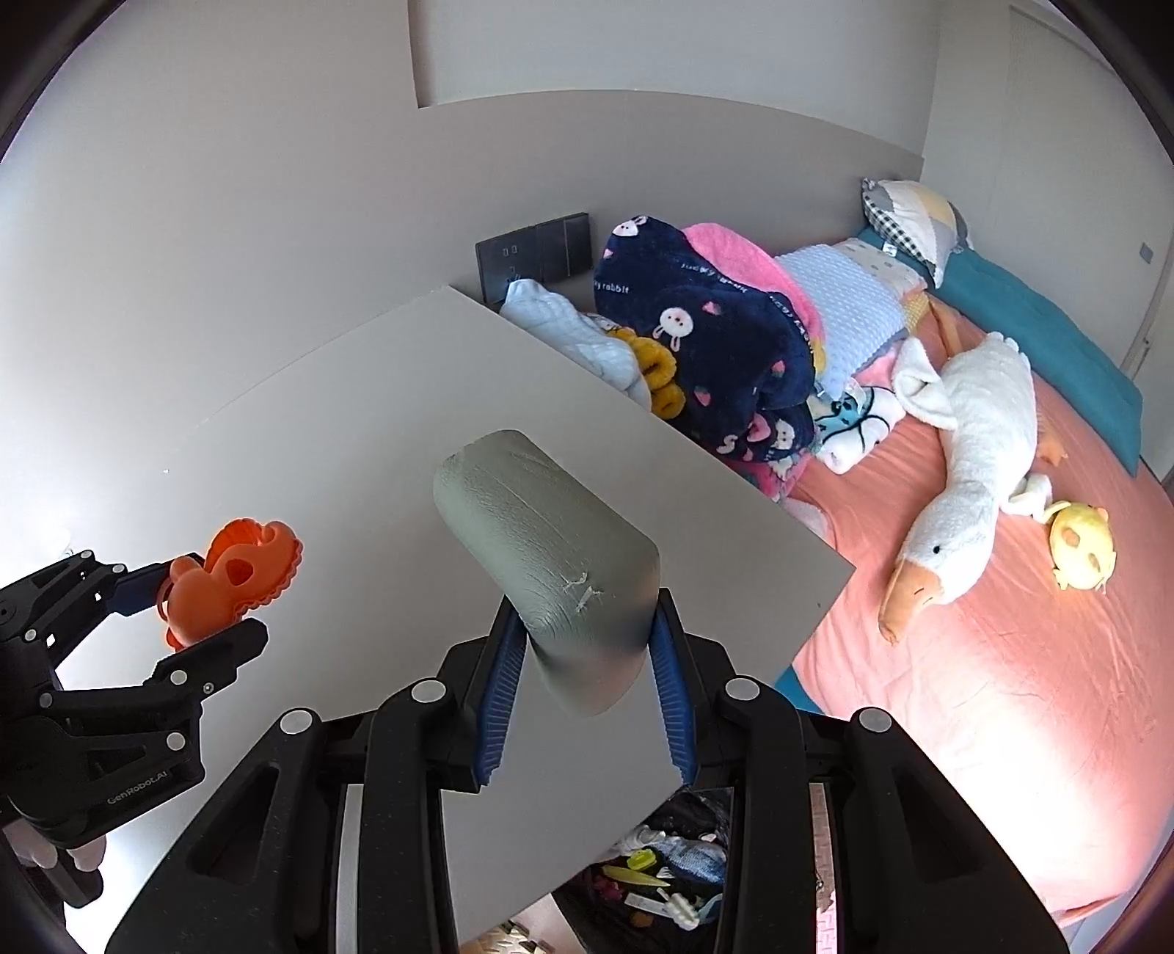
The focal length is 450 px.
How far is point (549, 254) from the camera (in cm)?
52.4
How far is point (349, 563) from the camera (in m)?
0.248
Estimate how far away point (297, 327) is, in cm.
37.1
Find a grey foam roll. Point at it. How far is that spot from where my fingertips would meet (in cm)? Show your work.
Where the fingertips would meet: at (590, 617), depth ≈ 12.9 cm
Grey foam roll: at (577, 571), depth ≈ 9.5 cm
Forward = object depth - fingertip depth = 9.5 - 12.9 = -3.4 cm
Right of the fingertips ≈ -0.3 cm
Down from the fingertips ≈ -2.0 cm
Distance = √(forward² + right² + down²) = √((-3.4)² + (-0.3)² + (-2.0)²) = 4.0 cm
